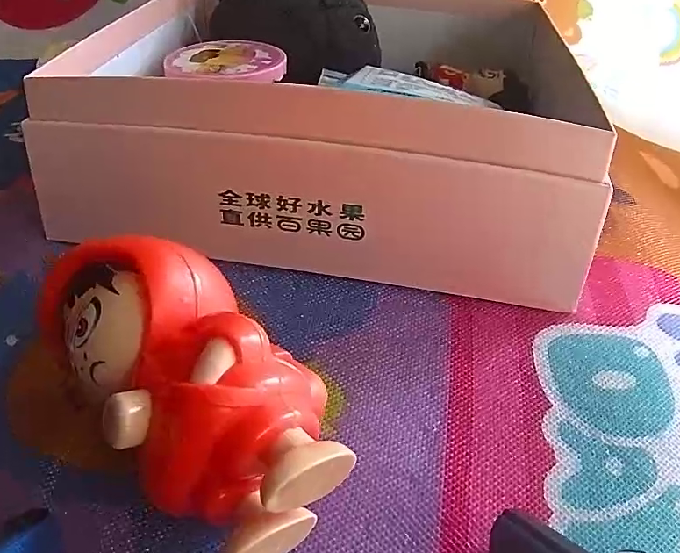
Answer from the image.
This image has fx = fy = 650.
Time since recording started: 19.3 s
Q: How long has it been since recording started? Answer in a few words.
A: 19.3 s
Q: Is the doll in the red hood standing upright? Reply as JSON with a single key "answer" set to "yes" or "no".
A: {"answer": "no"}
Q: Could you tell me how far apart the colourful play mat at pixel (659, 384) and the black plush at pixel (290, 25) really are?
A: That's roughly 229 mm.
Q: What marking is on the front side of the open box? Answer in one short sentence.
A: It has two lines of dark Chinese characters printed on it.
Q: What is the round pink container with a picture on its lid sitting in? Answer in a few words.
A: The open pink box
Q: Has the colourful play mat at pixel (659, 384) got more than 400 mm of space between it and the camera? Write 1 for yes and 0 for no.
A: 0
